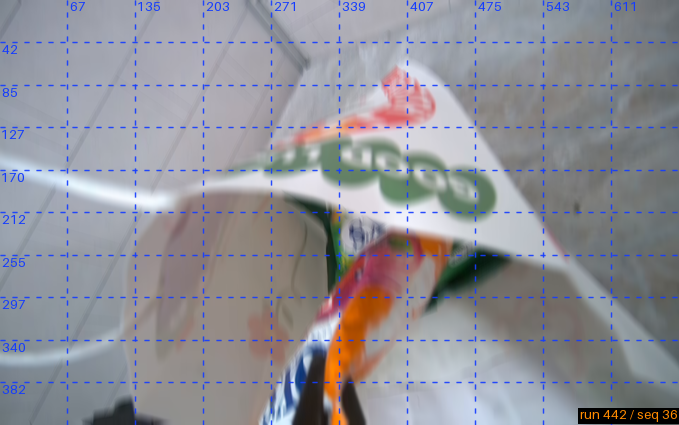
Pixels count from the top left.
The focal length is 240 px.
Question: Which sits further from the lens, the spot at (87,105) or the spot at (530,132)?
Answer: The spot at (87,105)

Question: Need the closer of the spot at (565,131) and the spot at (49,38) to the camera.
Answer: The spot at (565,131)

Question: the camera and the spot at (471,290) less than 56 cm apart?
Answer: Yes

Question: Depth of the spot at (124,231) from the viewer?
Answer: 54.2 cm

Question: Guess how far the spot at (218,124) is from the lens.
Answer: 60.3 cm

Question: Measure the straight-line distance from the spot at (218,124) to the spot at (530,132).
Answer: 62.3 cm

